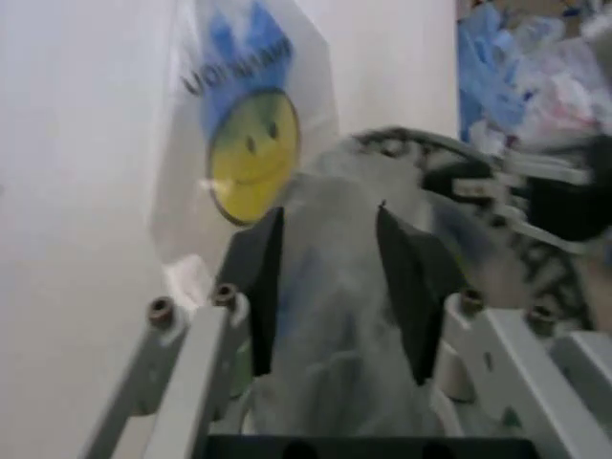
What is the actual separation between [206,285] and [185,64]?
0.18m

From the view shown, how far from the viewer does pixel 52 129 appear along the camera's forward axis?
27.3 cm

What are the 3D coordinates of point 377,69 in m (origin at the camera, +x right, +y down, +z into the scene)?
(0.123, -0.201, 0.524)

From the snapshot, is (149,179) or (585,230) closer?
(585,230)

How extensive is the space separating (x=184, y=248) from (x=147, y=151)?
87 millimetres

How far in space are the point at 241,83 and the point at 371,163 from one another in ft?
0.58

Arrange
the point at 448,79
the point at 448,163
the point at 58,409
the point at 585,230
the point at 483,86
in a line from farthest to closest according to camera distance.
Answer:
the point at 483,86 > the point at 448,79 > the point at 58,409 > the point at 448,163 > the point at 585,230

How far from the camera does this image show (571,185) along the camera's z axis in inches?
7.17

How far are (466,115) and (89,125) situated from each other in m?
0.88

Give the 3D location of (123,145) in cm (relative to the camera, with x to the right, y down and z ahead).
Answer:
(-17.9, -6.2, 30.9)

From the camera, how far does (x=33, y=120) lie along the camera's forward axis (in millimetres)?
265

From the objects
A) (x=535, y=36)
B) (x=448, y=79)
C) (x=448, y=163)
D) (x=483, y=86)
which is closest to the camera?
(x=448, y=163)

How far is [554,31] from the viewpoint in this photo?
1.02m

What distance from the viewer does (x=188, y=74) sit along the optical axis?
32.1cm

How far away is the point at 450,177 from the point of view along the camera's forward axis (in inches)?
10.11

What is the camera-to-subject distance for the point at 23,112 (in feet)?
0.85

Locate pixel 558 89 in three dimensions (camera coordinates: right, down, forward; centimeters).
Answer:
(63.4, -26.0, 77.3)

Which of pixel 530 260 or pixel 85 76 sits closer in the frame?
pixel 530 260

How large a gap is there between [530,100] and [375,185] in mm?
800

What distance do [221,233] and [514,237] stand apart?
285 mm

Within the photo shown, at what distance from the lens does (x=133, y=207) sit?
323 mm

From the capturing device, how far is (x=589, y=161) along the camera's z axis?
0.18m

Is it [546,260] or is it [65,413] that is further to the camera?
[65,413]
